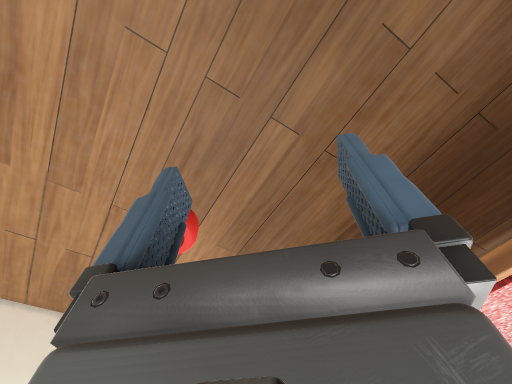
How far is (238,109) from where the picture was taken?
956 mm

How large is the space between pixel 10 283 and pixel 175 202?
2.096 meters

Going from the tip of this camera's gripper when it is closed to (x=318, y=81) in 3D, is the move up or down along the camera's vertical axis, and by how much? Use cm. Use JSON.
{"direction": "up", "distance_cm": 39.0}

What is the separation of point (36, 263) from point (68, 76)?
3.804 ft

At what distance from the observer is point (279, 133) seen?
1.017 metres

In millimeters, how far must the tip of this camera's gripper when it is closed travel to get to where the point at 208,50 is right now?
845

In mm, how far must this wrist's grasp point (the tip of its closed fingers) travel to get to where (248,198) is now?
1053

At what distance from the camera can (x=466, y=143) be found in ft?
3.501

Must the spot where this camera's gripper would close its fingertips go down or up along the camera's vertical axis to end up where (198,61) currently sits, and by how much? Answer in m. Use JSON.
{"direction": "up", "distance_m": 0.437}

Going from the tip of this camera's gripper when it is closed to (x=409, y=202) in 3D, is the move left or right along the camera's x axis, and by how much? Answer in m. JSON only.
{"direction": "right", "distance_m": 0.051}

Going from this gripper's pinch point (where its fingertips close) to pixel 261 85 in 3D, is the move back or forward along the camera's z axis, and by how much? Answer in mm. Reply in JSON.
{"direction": "forward", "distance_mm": 755}

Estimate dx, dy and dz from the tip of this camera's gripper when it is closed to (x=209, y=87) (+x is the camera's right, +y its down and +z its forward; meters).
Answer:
(-0.171, -0.368, 0.754)

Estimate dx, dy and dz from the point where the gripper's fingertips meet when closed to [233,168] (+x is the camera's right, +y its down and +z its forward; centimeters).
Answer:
(-10.2, -9.2, 95.3)

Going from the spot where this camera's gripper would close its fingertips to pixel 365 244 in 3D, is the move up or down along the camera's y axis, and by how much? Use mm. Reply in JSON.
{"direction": "down", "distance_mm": 26}

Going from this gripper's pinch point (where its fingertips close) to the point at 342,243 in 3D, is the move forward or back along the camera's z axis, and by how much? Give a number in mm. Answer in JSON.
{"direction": "back", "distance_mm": 88}

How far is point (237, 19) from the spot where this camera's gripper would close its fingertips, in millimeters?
837

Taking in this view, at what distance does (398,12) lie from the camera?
79.3 centimetres

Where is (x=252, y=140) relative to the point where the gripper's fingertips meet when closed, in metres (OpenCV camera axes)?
(-0.016, -0.201, 0.879)

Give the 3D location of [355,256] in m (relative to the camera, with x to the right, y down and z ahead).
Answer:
(0.024, 0.016, 0.061)

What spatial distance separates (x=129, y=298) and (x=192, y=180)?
3.624 ft
